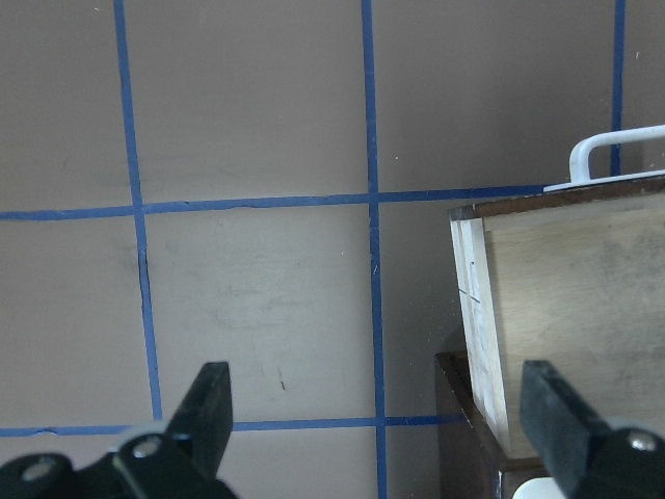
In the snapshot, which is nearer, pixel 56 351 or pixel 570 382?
pixel 570 382

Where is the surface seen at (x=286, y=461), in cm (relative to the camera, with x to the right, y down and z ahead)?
(-5.8, 22.6, 51.7)

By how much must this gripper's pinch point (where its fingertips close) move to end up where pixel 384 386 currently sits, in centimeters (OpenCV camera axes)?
(3.5, 10.4, 34.6)

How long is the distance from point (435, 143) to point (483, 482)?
29.9 centimetres

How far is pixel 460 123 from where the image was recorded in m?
0.47

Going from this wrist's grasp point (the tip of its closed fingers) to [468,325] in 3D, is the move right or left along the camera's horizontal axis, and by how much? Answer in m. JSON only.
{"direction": "right", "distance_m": 0.085}

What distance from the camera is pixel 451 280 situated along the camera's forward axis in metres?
0.49

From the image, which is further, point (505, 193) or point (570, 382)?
point (505, 193)

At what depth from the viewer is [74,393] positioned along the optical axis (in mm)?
513

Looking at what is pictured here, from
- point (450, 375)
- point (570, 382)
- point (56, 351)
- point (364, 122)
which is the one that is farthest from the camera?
point (56, 351)

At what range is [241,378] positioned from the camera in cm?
50.7

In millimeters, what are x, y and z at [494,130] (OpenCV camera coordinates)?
(149, -115, 472)

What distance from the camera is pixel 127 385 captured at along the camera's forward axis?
0.51 m

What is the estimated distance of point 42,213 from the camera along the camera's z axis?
489 mm

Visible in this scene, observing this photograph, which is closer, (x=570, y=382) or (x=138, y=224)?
(x=570, y=382)

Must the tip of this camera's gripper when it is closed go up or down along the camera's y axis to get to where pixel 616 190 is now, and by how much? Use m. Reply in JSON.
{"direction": "up", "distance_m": 0.074}

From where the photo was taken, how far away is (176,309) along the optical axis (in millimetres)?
499

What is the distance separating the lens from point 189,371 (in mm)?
507

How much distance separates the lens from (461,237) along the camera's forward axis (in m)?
0.34

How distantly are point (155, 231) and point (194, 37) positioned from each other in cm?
19.2

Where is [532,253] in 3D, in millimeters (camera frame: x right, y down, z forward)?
(145, 3, 366)

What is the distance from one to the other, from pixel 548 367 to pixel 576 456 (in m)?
0.03

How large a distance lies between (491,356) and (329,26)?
1.097 feet

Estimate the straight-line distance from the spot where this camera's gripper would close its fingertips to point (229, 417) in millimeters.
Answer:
49

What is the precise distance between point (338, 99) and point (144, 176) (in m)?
0.21

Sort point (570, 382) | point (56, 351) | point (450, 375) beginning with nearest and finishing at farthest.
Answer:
point (570, 382), point (450, 375), point (56, 351)
